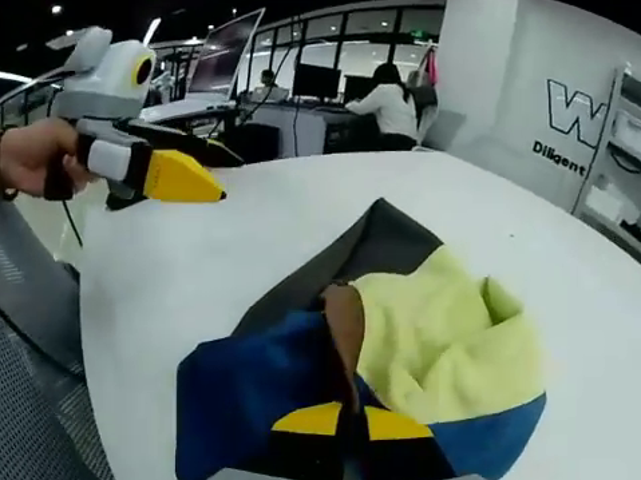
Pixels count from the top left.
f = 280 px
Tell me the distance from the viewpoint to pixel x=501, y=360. roughly 147 mm
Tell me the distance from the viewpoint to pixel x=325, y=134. roughly 2052 mm
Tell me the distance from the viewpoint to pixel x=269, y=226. roughly 349 mm
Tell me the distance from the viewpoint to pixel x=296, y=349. roughly 138 mm
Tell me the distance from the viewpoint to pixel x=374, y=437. roughly 71 mm
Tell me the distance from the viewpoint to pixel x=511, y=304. roughly 185 mm
